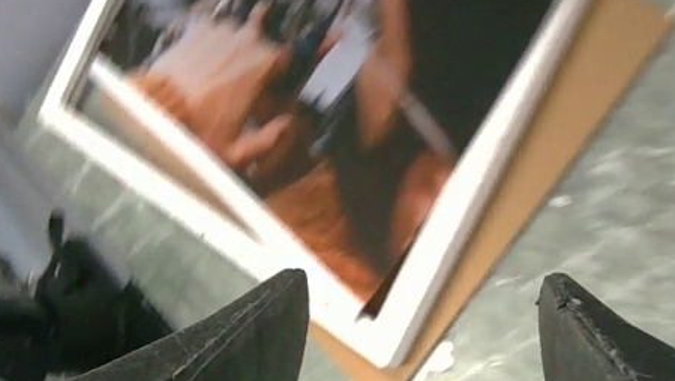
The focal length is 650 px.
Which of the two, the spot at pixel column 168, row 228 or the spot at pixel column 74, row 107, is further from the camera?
The spot at pixel column 74, row 107, I'd say.
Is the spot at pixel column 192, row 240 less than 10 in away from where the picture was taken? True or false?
false
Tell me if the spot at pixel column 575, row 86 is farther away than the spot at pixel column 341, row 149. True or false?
false
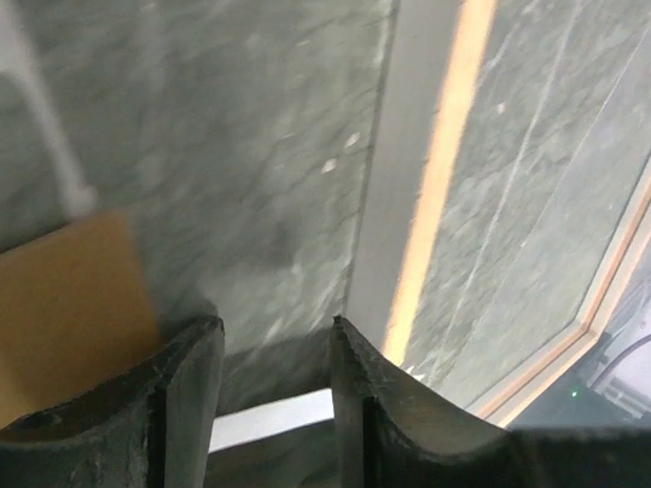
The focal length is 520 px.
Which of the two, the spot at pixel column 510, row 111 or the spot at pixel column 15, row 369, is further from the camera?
The spot at pixel column 510, row 111, I'd say.
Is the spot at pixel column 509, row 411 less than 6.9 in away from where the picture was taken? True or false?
false
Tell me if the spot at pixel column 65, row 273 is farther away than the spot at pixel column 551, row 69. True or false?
false
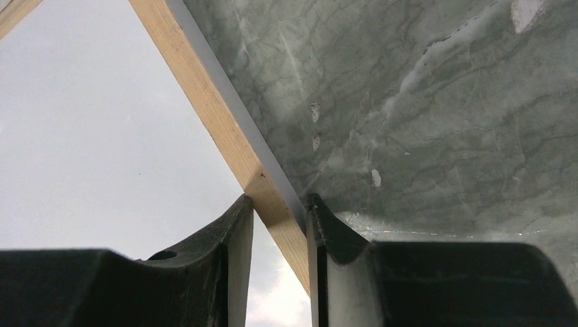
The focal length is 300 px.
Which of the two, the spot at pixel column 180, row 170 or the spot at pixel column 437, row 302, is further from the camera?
The spot at pixel column 180, row 170, I'd say.
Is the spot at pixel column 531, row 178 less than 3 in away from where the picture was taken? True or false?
false
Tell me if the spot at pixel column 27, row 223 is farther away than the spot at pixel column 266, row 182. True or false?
true
